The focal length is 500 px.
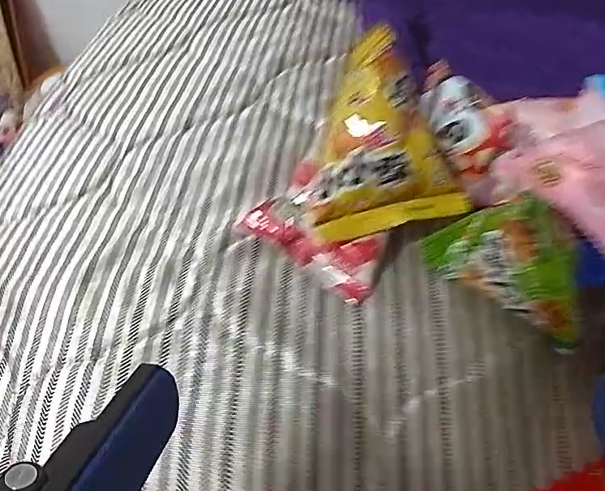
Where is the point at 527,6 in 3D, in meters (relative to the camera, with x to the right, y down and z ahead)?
(0.192, -0.213, 0.370)

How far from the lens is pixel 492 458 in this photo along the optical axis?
16.2 cm

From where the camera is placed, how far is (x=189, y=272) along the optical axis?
0.22m

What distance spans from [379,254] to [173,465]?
12.0cm

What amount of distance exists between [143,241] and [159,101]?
12.0cm

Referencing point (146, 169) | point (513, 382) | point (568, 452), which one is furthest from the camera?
point (146, 169)

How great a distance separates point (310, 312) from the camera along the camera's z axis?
207 millimetres

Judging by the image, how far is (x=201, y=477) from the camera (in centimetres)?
16.6

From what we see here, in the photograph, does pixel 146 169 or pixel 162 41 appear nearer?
pixel 146 169

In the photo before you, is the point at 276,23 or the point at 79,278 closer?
the point at 79,278

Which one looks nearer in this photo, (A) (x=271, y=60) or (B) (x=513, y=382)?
(B) (x=513, y=382)

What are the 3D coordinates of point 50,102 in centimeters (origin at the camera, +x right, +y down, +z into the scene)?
(-19.1, -10.2, 32.7)

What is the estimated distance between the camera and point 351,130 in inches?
7.66

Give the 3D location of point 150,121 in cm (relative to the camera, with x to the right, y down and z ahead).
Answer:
(-9.8, -7.6, 30.0)

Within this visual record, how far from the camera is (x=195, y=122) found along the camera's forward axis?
297 millimetres

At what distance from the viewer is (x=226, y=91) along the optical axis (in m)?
0.32

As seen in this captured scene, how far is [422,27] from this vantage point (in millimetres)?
350

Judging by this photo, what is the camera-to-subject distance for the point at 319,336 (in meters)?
0.20

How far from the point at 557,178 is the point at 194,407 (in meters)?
0.16

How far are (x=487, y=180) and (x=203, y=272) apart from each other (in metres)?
0.14

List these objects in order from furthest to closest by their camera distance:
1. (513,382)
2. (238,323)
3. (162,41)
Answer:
(162,41)
(238,323)
(513,382)

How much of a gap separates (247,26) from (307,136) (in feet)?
0.51

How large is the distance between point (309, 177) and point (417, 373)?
0.355ft
